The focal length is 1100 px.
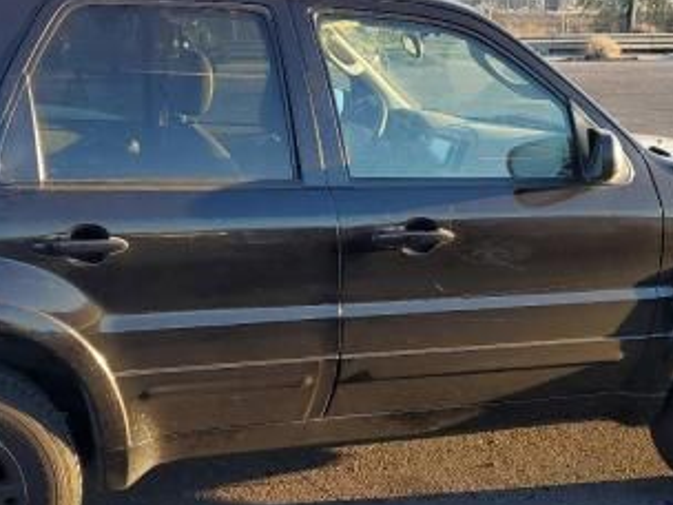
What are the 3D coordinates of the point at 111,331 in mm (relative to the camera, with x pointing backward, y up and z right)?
(-3117, -226, -646)

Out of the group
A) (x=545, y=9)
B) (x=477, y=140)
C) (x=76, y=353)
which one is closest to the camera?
(x=76, y=353)

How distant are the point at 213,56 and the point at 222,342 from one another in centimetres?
87

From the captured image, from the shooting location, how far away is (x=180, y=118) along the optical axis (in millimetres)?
3295

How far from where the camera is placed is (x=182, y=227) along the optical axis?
316 cm

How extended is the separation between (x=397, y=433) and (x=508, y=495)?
28.0 inches

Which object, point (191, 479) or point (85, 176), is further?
point (191, 479)

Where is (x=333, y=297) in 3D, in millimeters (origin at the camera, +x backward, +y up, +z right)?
(-3380, -139, -12)

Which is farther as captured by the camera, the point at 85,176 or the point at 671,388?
the point at 671,388

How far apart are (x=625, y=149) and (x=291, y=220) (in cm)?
125

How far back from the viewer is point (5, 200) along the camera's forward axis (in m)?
2.98

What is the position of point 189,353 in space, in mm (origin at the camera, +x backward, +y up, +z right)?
(-3242, -299, -438)

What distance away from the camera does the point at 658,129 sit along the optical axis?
15896 millimetres

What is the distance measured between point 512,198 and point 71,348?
1.48m

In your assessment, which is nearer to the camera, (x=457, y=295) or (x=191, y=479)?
(x=457, y=295)

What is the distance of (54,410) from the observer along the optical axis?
3.16 meters

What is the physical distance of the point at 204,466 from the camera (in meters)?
4.31

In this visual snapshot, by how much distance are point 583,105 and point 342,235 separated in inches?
39.3

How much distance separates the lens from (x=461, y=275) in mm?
3540

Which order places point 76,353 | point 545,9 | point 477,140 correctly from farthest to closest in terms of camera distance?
point 545,9 → point 477,140 → point 76,353

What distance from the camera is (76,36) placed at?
3159 mm

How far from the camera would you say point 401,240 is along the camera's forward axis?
3.42m

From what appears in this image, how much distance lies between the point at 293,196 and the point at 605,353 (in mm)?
1256
